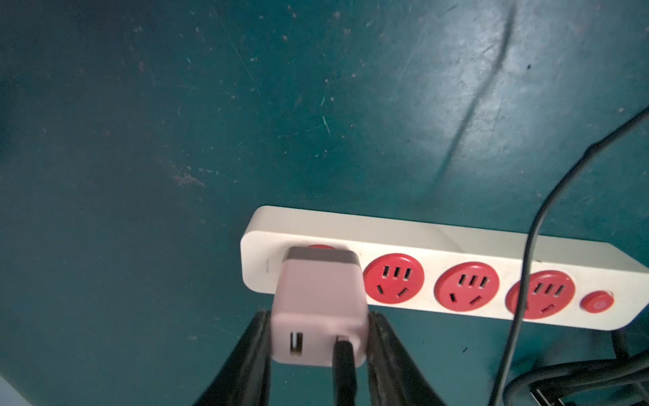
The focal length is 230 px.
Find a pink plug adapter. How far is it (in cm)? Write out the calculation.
Pixel: (318, 315)
Opposite edges: (273, 304), (368, 310)
Span in the image = √((368 - 273)² + (310 - 304)²) = 95 px
Actual span ≈ 3.8 cm
Distance from the camera = focal length · actual span / span in the image = 230 · 3.8 / 95 = 9.2 cm
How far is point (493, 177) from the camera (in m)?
0.14
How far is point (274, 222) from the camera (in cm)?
13.5
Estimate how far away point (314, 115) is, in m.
0.13
